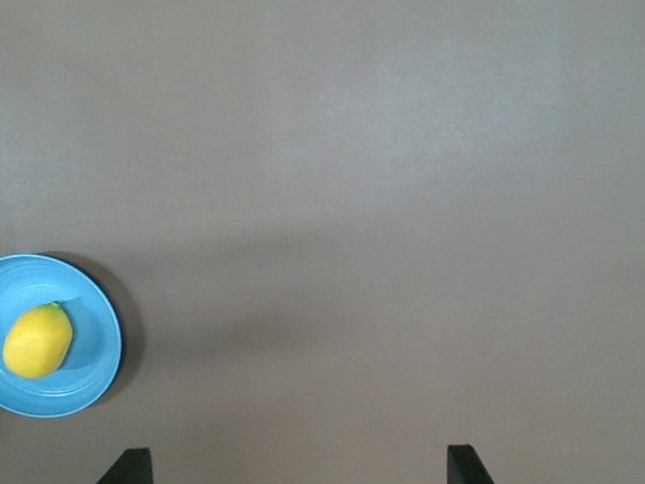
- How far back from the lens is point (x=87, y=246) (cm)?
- 59 cm
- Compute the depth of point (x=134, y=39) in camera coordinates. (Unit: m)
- 0.55 m
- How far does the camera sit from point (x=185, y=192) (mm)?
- 575 mm
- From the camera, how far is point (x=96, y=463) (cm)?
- 63 cm
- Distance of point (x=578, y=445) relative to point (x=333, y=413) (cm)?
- 31 cm
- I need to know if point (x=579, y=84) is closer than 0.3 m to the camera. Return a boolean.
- false
